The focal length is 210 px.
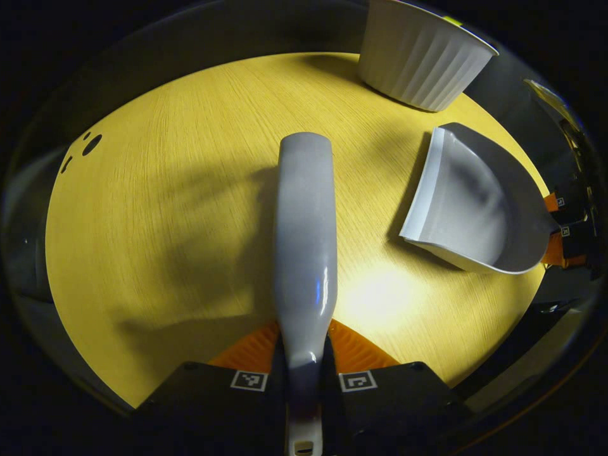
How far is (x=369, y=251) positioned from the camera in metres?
0.14

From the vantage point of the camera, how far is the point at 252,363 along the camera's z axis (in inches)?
2.75

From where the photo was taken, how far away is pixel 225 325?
11.8 cm

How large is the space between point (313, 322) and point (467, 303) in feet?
0.53

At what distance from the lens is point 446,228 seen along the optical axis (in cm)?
15.3

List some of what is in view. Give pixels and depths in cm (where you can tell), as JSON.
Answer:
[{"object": "dustpan", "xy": [470, 202], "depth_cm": 16.3}, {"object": "yellow desktop", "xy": [166, 228], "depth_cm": 13.2}, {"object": "small grey broom", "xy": [305, 234], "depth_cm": 9.3}, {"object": "white ribbed garbage bin", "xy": [419, 57]}]

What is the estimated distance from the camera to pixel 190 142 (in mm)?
155

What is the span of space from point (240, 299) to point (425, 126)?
0.28 m

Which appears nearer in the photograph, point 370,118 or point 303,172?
point 303,172

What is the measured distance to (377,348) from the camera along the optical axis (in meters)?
0.08

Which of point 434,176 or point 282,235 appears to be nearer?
point 282,235

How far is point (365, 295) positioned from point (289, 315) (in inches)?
2.77

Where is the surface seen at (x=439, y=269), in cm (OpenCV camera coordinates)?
(11.5, 3.9, 14.1)

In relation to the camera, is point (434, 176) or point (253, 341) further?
point (434, 176)

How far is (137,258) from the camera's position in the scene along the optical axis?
124mm

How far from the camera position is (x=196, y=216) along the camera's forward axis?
136mm

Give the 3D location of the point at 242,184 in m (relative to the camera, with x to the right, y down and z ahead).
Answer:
(-0.047, -0.037, 0.145)

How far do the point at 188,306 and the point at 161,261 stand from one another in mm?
45
